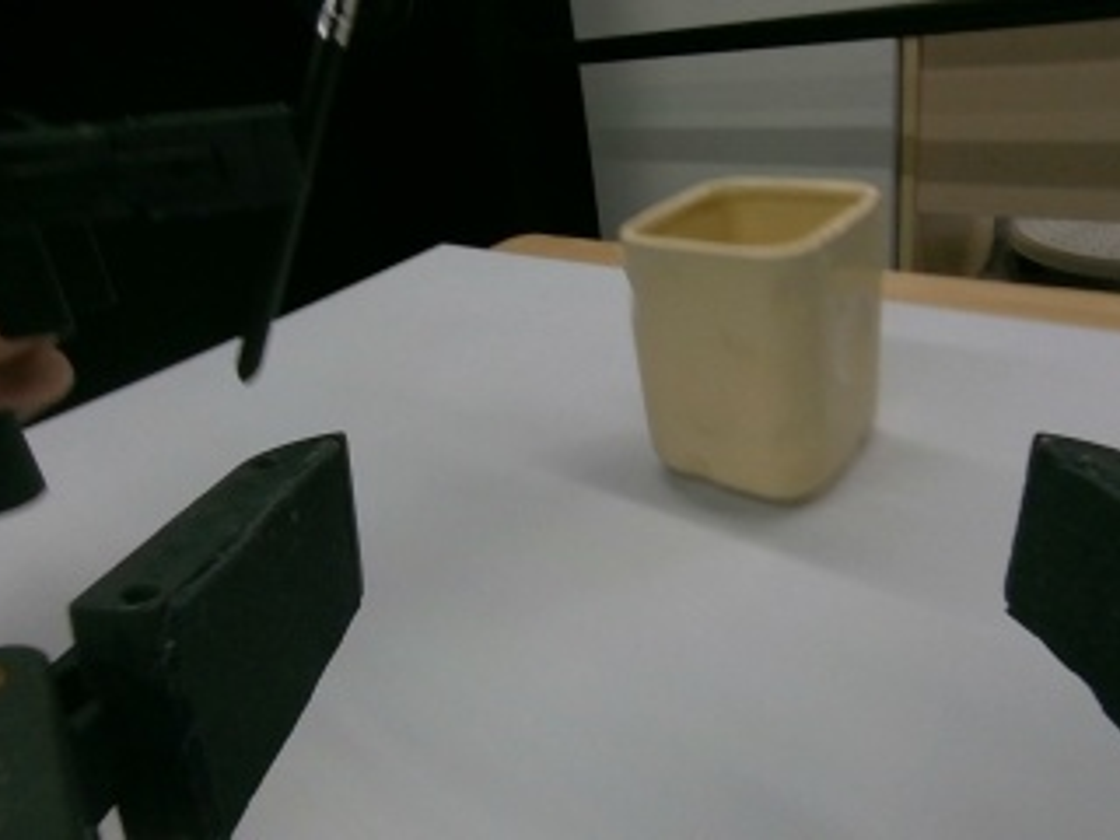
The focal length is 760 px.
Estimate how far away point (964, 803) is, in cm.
19.4
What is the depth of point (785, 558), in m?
0.282
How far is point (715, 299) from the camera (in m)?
0.268
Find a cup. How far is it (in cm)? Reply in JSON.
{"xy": [754, 253], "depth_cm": 25.1}
